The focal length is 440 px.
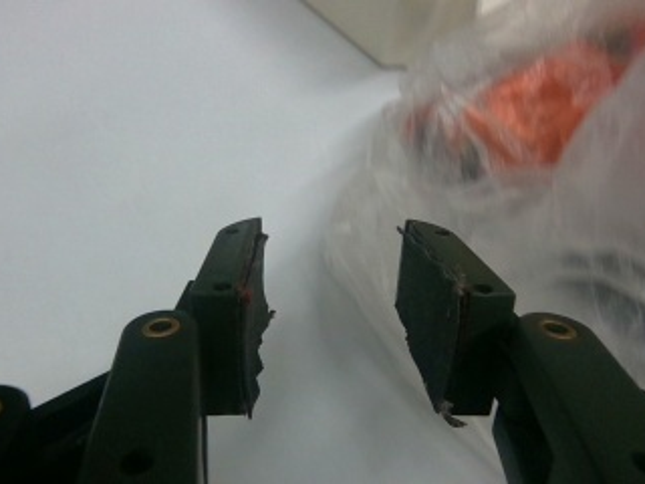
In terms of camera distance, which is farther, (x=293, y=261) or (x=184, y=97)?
(x=184, y=97)

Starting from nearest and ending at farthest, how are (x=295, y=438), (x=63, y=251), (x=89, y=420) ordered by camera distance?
(x=89, y=420) → (x=295, y=438) → (x=63, y=251)

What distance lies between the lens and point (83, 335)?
174 mm

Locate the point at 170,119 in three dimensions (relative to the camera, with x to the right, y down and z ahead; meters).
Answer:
(-0.087, -0.070, 0.245)

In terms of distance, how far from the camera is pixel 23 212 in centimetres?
20.6

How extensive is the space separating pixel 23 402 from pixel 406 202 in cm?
18.4

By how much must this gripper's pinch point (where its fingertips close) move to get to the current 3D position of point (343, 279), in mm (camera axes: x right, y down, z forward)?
(7, 9, 81)

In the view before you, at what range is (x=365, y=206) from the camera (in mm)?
217

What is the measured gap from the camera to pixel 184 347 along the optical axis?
66mm

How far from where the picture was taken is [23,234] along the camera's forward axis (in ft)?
0.652

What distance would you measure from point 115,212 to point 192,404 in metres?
0.178

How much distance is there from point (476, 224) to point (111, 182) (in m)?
0.180

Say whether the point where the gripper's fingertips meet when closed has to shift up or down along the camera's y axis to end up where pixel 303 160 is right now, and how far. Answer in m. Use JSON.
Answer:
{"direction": "up", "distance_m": 0.051}

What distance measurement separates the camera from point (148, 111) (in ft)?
0.816

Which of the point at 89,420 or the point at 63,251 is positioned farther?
the point at 63,251

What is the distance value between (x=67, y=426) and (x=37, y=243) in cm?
16.9

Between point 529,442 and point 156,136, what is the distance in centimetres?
22.9

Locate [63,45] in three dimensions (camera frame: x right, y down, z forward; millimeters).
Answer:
(-174, -132, 281)

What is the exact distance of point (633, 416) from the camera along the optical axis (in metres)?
0.056

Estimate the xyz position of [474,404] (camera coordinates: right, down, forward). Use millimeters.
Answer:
(27, 30, 81)

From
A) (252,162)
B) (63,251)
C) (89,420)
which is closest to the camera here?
(89,420)

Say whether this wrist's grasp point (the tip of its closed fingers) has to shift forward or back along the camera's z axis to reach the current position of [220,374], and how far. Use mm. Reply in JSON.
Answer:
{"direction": "back", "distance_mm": 36}

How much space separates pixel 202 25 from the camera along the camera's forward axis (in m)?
0.299

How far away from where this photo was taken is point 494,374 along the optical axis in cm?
7.8

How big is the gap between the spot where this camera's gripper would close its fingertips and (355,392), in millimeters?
74

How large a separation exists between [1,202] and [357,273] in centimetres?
18.1

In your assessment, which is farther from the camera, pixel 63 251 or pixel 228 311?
pixel 63 251
